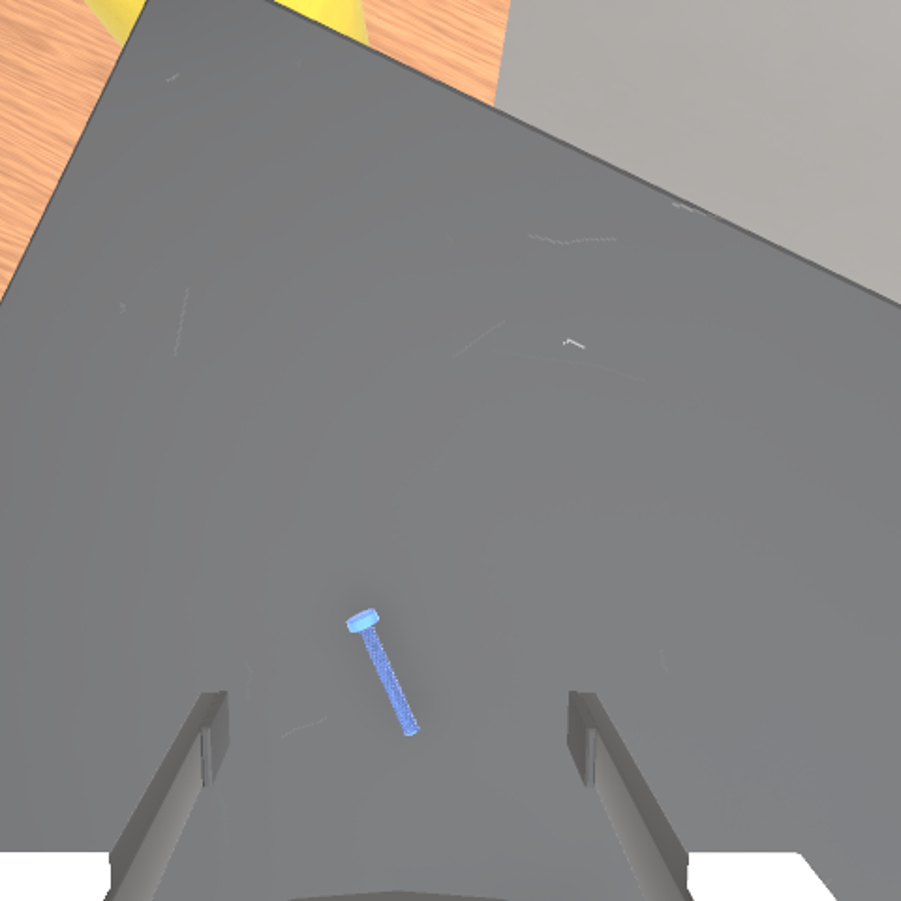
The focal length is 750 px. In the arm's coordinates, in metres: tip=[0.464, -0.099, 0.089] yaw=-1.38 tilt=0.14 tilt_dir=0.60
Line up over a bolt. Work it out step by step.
Bolt: at (383, 667)
Where the gripper would land: (406, 661)
Error right in the image ≈ -0.005 m
Error up in the image ≈ 0.000 m
Image right, in the arm's axes = (cos(yaw), sin(yaw)) = (cos(-1.38), sin(-1.38)) = (0.190, -0.982)
Image up, in the arm's axes = (-sin(yaw), cos(yaw)) = (0.982, 0.190)
Move = error right × image right + error up × image up = -0.005 × (0.190, -0.982) + 0.000 × (0.982, 0.190) = (-0.001, 0.005) m
Target = tip + move = (0.464, -0.099) + (-0.001, 0.005) = (0.463, -0.094) m
Length of the move = √((-0.001)² + 0.005²) = 0.005 m
Lined up to begin with (within 0.02 m)? 0.005 < 0.02, so yes
